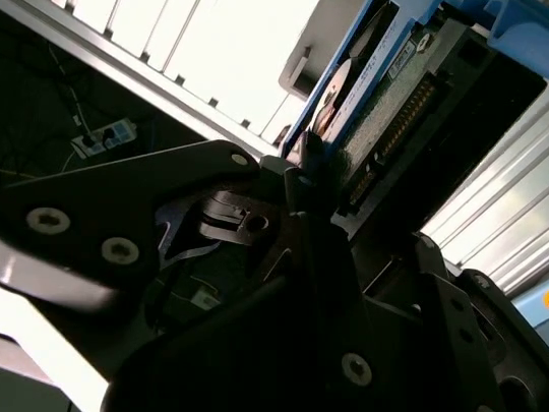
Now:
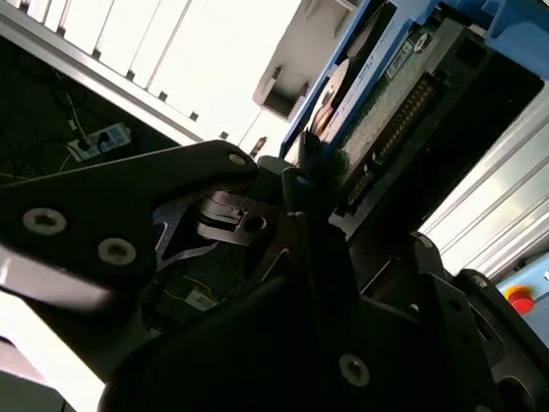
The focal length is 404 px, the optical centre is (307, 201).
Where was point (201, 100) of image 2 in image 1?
[221, 85]
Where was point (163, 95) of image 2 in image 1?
[180, 79]
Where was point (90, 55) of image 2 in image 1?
[102, 34]
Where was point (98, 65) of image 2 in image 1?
[109, 46]
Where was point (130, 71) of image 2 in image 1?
[145, 53]
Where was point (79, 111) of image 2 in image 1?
[84, 106]
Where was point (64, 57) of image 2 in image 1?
[73, 36]
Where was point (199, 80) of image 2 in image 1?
[220, 63]
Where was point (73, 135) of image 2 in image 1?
[77, 131]
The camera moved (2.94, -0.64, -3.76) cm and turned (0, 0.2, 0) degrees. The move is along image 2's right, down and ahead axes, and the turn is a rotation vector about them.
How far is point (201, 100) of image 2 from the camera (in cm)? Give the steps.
In image 1: (221, 85)
Lens distortion: small
With the camera's turn undone = (221, 85) rotated by (0, -0.2, 0) degrees = (220, 85)
Parallax in x = 220 - 201 = 19 px
Pixels from centre = 220 - 307 = -87 px
Depth = (focal length · move right - pixels from centre · move ahead) / parallax = (404 · 2.94 - (-87) · (-3.76)) / 19 = (1187.76 - 327.12) / 19 = 860.64 / 19 = 45.3 cm
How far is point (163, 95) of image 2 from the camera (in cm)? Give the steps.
In image 1: (180, 79)
Lens distortion: small
With the camera's turn undone = (180, 79) rotated by (0, -0.2, 0) degrees = (178, 79)
Parallax in y = 79 - 95 = -16 px
Pixels from centre = 79 - 201 = -122 px
Depth = (focal length · move down - pixels from centre · move ahead) / parallax = (404 · (-0.64) - (-122) · (-3.76)) / (-16) = (-258.56 - 458.72) / (-16) = -717.28 / (-16) = 44.8 cm
